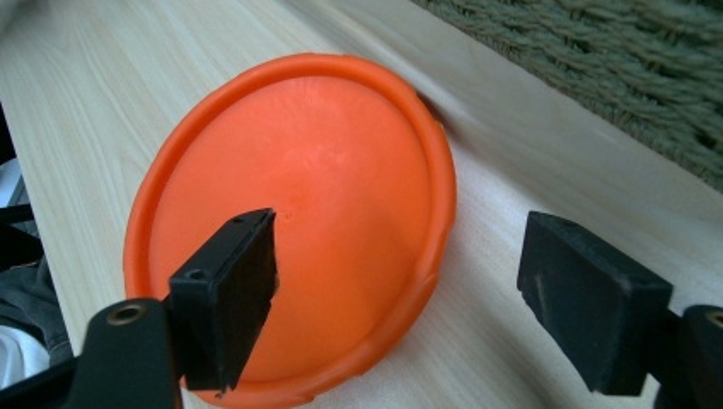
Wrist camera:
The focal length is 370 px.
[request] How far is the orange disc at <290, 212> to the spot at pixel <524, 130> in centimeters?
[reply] 10.4 centimetres
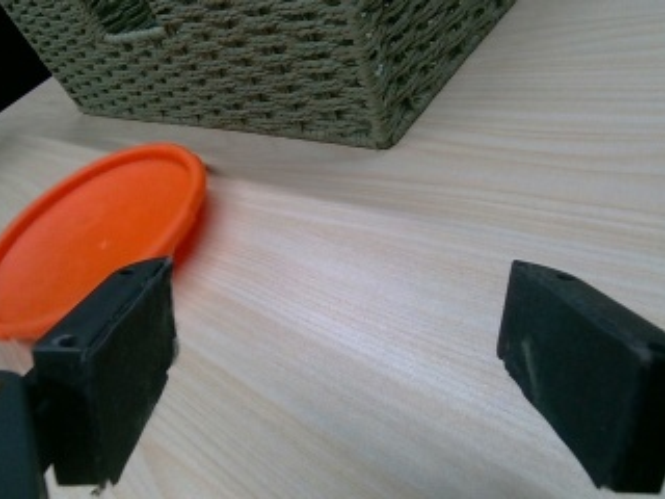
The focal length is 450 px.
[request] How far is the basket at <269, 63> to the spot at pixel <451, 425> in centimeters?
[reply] 20.0 centimetres
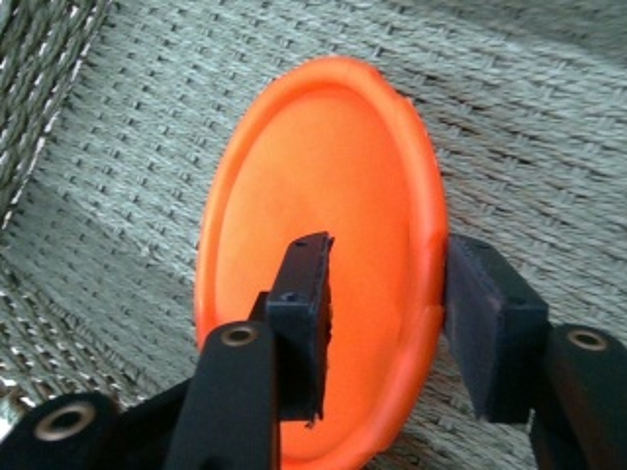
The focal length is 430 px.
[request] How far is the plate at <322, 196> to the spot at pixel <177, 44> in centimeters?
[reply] 14.9 centimetres
